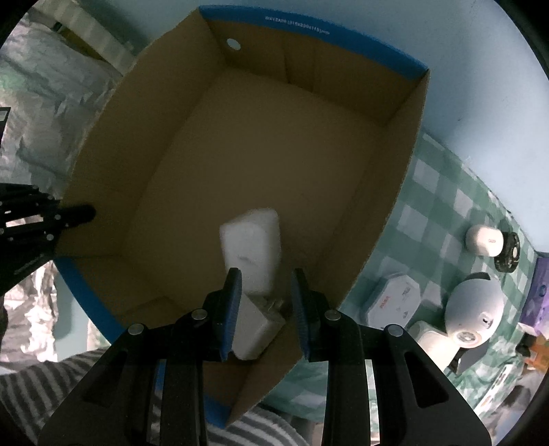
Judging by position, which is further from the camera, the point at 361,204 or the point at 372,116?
the point at 372,116

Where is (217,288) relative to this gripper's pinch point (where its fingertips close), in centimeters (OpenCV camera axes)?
(-5.6, 3.4, 8.6)

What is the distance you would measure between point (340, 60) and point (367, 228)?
14.8 centimetres

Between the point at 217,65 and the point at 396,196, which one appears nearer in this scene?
the point at 396,196

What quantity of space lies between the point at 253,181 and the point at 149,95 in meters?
0.146

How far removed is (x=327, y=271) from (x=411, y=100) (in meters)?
0.155

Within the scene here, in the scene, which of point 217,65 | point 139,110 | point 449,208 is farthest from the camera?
point 217,65

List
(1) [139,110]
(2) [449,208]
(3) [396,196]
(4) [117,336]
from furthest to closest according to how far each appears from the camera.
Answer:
(2) [449,208], (1) [139,110], (4) [117,336], (3) [396,196]

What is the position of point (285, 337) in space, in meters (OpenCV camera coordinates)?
(0.013, 0.085, 0.142)

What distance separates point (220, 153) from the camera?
22.3cm

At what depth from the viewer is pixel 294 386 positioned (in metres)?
0.197

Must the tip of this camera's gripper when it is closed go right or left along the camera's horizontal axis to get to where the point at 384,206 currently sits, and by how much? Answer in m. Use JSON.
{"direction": "right", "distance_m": 0.062}

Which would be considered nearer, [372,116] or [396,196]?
[396,196]

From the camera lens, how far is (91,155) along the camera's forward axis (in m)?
0.137

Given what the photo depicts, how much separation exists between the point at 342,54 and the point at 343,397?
214mm

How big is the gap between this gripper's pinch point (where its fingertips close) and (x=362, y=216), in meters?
0.076

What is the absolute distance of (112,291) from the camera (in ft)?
0.539

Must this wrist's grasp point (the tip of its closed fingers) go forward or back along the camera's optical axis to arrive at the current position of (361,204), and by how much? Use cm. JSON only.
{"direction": "forward", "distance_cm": 2.5}

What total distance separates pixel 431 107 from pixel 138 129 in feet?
1.048

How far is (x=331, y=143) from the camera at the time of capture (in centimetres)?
20.6

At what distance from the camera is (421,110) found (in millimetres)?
89

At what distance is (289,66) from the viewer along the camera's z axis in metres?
0.182

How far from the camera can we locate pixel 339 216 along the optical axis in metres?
0.201

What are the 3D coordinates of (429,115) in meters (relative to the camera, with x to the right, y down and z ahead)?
(0.188, -0.126, 0.169)

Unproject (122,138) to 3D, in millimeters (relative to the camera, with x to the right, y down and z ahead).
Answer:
(-145, -84, 162)

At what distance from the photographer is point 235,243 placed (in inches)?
6.18

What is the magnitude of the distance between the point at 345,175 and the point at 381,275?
4.34 inches
